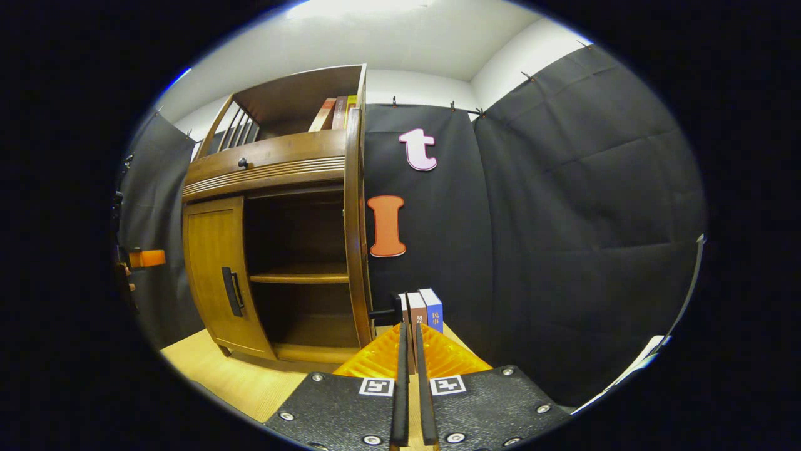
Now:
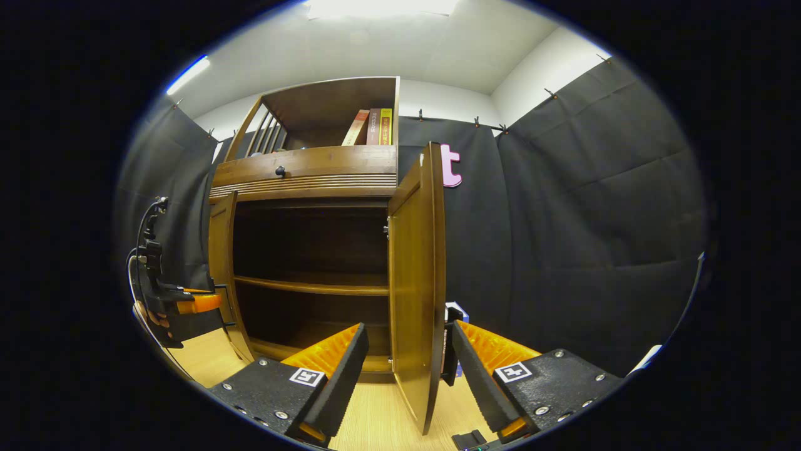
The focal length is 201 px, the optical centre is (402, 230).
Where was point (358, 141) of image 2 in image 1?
[323, 128]
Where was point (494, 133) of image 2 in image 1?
[471, 117]
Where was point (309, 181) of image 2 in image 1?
[270, 170]
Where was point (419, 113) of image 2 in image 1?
[393, 99]
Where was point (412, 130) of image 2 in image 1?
[385, 116]
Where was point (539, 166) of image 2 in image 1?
[516, 148]
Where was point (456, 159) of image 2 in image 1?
[430, 143]
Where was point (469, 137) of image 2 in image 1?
[444, 121]
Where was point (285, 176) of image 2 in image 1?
[247, 167]
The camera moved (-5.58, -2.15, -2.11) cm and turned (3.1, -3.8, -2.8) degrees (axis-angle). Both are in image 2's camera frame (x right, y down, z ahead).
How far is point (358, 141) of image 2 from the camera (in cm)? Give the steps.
Match in image 1: (323, 128)
Lens distortion: too large to triangulate
Estimated depth ≈ 65.4 cm
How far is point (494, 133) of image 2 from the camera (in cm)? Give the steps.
Match in image 1: (471, 117)
Lens distortion: too large to triangulate
Estimated depth ≈ 115.5 cm
